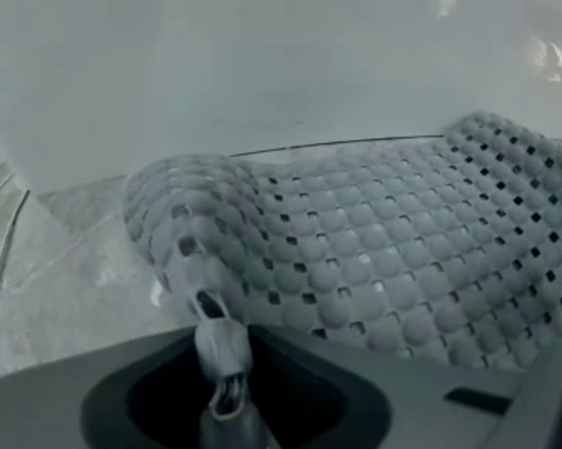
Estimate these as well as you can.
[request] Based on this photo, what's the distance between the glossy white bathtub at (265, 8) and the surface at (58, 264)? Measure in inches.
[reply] The 3D distance between the glossy white bathtub at (265, 8) and the surface at (58, 264) comes to 14.3 in.
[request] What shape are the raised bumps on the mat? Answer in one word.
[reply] Round
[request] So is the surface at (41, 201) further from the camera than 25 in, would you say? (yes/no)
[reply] No
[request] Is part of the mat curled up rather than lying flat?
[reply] Yes, the mat is curled up on its left side.
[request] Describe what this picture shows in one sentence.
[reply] A gripper is at the edge of a grey, bumpy mat with small holes, which lies in front of a smooth, pale, shiny surface.
